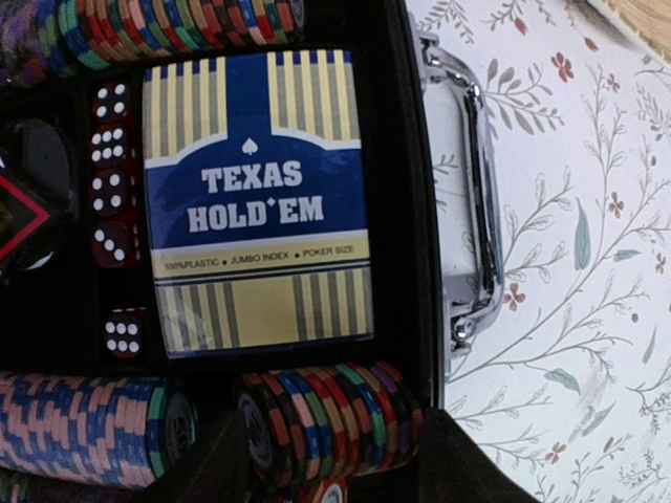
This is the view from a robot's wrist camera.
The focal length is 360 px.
The spot at pixel [533, 415] lies at roughly 14.5 cm from the camera.
Measured from the camera, the closer of the spot at pixel [555, 93] and the spot at pixel [99, 182] is the spot at pixel [99, 182].
The camera sees the spot at pixel [258, 219] at a depth of 10.0 cm.
